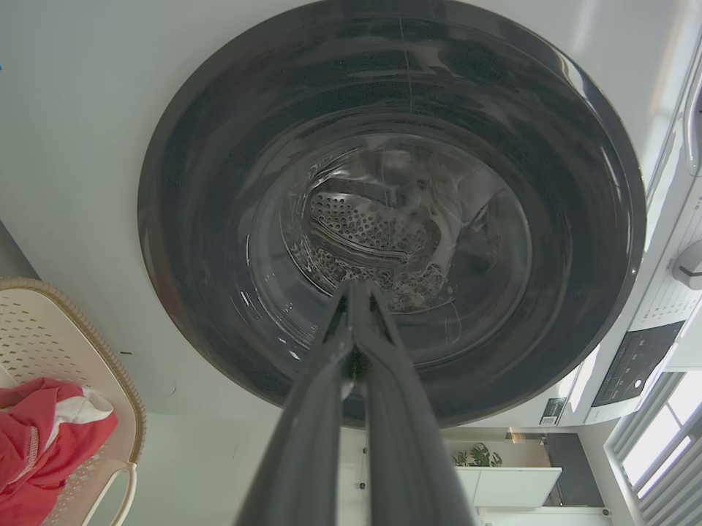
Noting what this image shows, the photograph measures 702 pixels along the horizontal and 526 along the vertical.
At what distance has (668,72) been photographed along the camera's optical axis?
291 millimetres

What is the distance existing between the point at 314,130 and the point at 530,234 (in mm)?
231

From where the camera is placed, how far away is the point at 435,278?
0.425 m

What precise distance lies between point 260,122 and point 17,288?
31.6 centimetres

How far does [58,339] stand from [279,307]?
0.868 feet

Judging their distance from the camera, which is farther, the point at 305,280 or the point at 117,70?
the point at 305,280

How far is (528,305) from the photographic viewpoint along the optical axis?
1.266ft

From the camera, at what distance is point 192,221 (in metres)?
0.363

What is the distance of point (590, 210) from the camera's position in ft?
1.019

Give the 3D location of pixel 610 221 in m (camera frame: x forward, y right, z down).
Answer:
(0.308, 0.228, -0.036)

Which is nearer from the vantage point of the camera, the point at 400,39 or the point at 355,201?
the point at 400,39

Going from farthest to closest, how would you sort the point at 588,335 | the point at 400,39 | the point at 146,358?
1. the point at 146,358
2. the point at 588,335
3. the point at 400,39

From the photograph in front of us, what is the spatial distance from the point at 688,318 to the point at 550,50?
0.413 metres

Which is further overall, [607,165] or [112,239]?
[112,239]

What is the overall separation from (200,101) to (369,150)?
15.2 centimetres

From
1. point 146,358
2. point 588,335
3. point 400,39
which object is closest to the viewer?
point 400,39

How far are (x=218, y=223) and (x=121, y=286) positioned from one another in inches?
7.46

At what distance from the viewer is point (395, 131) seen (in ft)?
1.056

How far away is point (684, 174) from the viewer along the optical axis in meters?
0.338

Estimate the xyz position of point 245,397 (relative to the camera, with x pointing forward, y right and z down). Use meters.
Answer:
(0.546, -0.164, 0.210)

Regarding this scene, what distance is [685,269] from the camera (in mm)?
377

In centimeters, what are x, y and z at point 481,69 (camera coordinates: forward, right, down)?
(26.9, 9.8, -14.5)

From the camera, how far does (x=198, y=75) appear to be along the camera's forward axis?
0.292m
